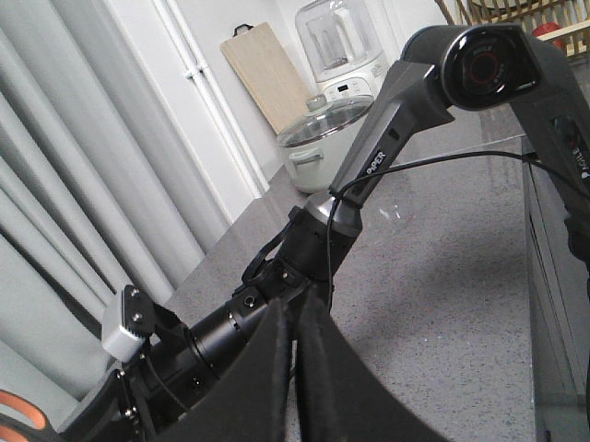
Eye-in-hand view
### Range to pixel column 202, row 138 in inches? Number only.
40.9

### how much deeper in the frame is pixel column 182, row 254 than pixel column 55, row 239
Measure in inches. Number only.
8.9

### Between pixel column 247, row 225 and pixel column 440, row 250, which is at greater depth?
pixel column 247, row 225

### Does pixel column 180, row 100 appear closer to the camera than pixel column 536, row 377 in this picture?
No.

